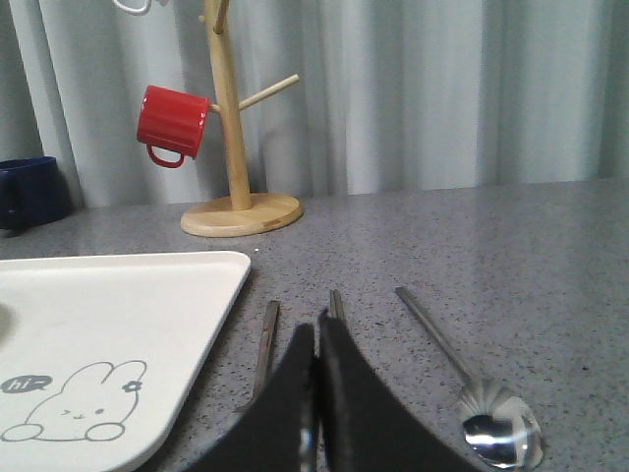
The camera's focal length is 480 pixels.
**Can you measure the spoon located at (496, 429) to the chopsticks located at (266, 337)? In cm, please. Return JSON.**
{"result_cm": 15.7}

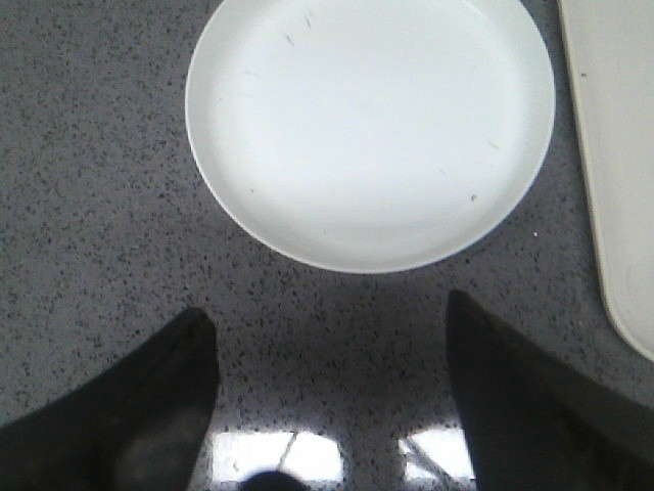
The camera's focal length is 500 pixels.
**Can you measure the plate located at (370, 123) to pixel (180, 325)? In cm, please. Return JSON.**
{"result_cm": 18.2}

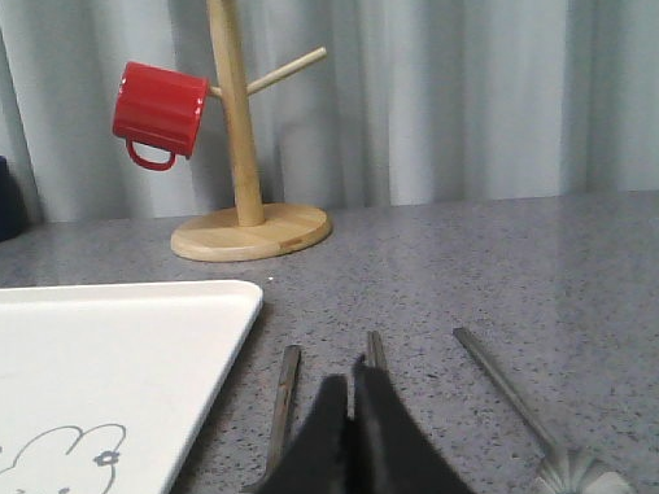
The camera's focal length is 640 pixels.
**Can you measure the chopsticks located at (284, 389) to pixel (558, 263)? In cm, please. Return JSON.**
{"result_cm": 24.9}

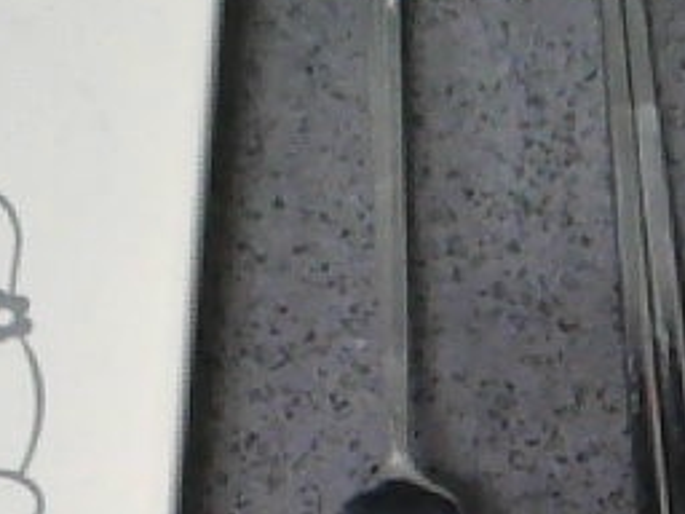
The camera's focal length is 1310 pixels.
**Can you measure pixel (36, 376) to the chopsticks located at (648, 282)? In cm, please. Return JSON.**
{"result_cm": 12.2}

